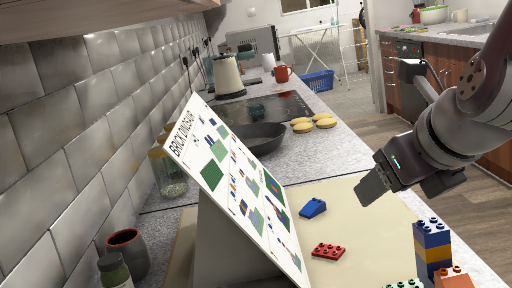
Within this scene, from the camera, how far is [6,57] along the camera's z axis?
0.610 m

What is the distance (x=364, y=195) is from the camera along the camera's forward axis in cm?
54.9

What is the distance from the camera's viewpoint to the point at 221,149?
780 mm

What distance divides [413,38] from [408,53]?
0.250 m

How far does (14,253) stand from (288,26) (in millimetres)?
7322

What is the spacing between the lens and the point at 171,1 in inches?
15.34

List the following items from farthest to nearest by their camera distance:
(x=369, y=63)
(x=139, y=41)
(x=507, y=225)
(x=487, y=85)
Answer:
(x=369, y=63), (x=507, y=225), (x=139, y=41), (x=487, y=85)

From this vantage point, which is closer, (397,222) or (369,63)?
(397,222)

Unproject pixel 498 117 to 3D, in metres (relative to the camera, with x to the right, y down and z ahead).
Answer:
(0.198, -0.022, 0.360)

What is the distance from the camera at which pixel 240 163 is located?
0.827m

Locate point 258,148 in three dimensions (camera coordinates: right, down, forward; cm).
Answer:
(0.7, 1.3, 127.9)

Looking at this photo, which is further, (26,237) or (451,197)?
(451,197)

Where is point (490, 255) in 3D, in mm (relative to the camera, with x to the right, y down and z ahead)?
(1134, 539, 2133)

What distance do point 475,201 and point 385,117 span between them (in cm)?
214.2

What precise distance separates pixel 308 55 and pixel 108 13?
740.2 centimetres

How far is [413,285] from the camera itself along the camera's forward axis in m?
0.605

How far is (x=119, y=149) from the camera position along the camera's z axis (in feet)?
3.337

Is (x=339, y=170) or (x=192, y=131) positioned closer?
(x=192, y=131)

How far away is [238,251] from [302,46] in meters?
7.144

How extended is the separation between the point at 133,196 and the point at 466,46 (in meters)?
2.437

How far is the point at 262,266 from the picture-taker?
68.9 cm

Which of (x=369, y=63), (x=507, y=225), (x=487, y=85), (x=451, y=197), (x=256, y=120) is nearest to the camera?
(x=487, y=85)

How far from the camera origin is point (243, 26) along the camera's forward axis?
456.3 cm
